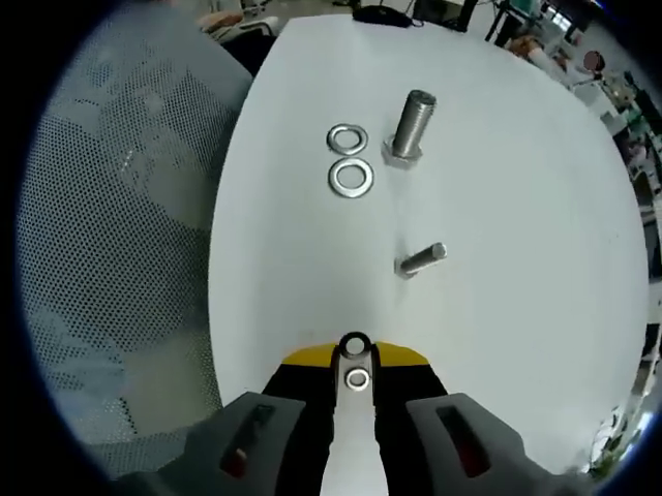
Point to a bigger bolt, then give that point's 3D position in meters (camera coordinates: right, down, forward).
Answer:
[409,126], at (0.044, -0.084, 0.130)

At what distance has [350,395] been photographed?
14.1cm

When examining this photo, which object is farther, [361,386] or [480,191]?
[480,191]

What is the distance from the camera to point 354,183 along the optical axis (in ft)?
0.57

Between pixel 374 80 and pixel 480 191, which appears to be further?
pixel 374 80

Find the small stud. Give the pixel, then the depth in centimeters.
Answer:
[421,259], 11.6 centimeters

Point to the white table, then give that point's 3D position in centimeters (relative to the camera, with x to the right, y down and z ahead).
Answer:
(517, 207), at (18.0, -4.3, 17.5)

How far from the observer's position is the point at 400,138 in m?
0.15

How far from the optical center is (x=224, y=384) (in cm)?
13.8

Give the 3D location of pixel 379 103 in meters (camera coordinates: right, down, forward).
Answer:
(0.035, -0.153, 0.193)

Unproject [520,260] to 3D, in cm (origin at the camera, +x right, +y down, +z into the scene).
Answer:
(17.1, 1.2, 16.4)

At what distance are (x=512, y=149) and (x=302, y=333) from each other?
0.30 m

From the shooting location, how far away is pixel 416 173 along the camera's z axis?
0.578ft

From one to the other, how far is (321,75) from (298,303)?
254mm

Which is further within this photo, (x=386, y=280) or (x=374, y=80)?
(x=374, y=80)

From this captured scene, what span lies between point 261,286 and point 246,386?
0.09 metres

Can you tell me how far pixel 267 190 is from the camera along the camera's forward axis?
0.17 m

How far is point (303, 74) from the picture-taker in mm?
204

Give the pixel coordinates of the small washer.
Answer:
(354, 345)

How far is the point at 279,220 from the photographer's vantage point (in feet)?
0.54

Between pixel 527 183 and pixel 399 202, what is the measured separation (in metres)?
0.17
